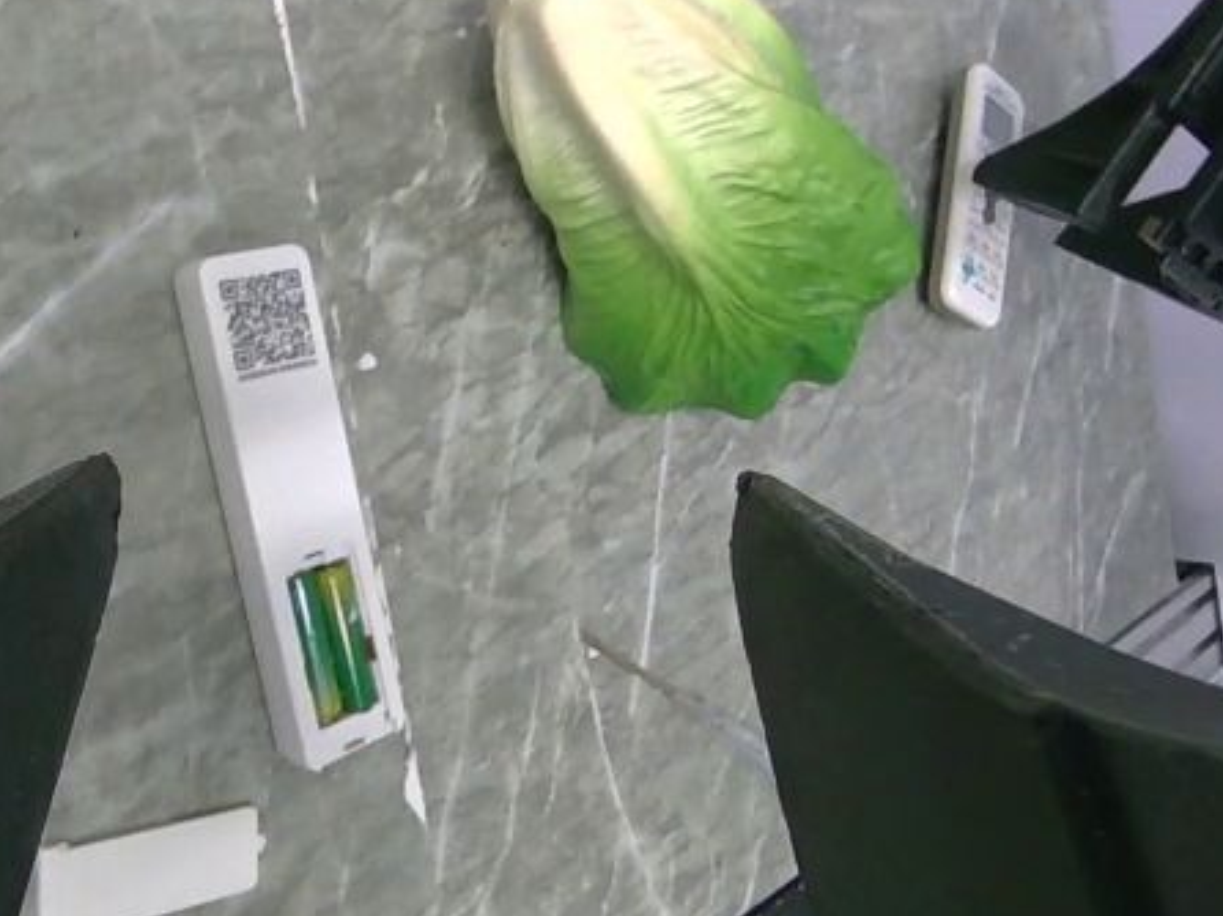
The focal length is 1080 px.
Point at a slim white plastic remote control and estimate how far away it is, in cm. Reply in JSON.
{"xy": [283, 505], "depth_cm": 30.3}
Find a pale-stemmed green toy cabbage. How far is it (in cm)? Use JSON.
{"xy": [703, 165], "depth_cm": 32.8}
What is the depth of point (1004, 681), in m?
0.08
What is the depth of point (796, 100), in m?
0.33
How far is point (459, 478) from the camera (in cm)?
36.4
